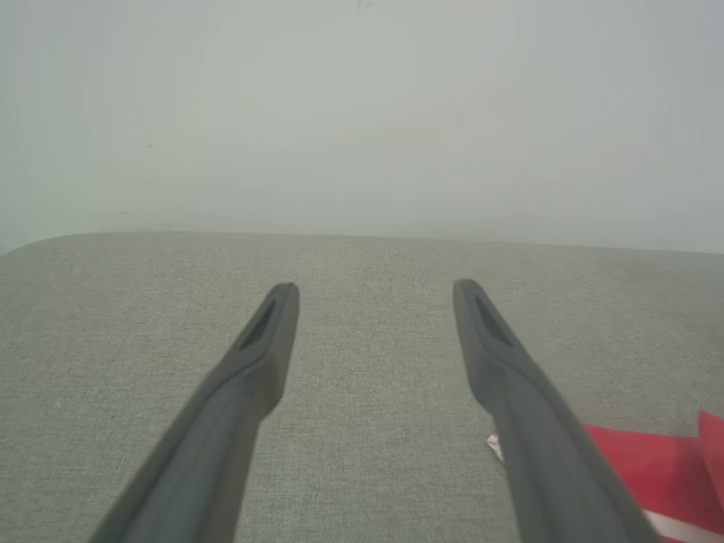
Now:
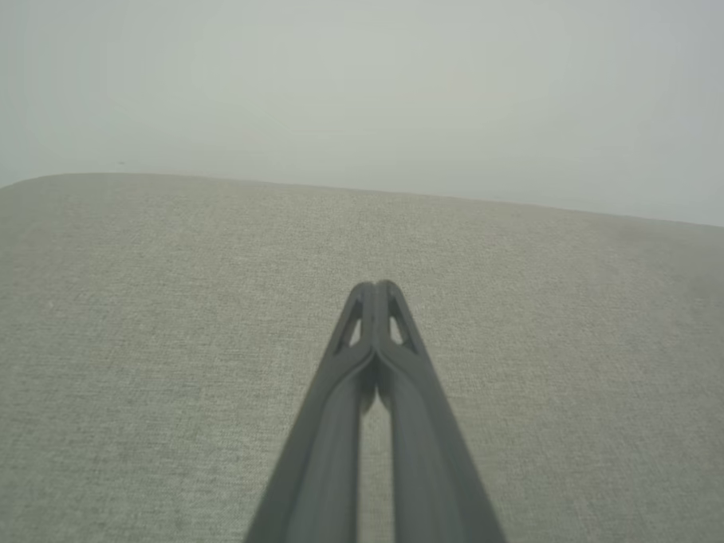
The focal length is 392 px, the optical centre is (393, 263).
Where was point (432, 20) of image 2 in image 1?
[429, 64]
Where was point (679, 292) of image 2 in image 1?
[695, 345]
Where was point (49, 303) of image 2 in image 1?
[57, 401]
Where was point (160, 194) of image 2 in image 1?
[164, 260]
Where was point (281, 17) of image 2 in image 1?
[279, 69]
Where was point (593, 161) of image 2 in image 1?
[597, 191]
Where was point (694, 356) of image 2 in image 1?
[714, 423]
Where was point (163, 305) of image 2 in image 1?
[171, 399]
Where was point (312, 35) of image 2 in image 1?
[311, 84]
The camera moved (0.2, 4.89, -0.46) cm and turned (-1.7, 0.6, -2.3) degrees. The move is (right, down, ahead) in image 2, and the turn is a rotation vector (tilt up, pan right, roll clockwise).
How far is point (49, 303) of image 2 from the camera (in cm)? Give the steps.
In image 1: (57, 401)
Lens distortion: too large to triangulate
Depth by eye ≈ 25.4 cm
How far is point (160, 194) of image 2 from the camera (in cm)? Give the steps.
In image 1: (164, 260)
Lens distortion: small
Corrected for the turn = (164, 260) rotated by (1.7, -0.6, 2.3) degrees = (159, 239)
Disparity in y = 239 - 194 = 45 px
Pixels from centre = 239 - 263 = -24 px
Depth = (focal length * move down - pixels from centre * move ahead) / disparity = (392 * 4.89 - (-24) * (-0.46)) / 45 = (1916.88 - 11.04) / 45 = 1905.84 / 45 = 42.4 cm
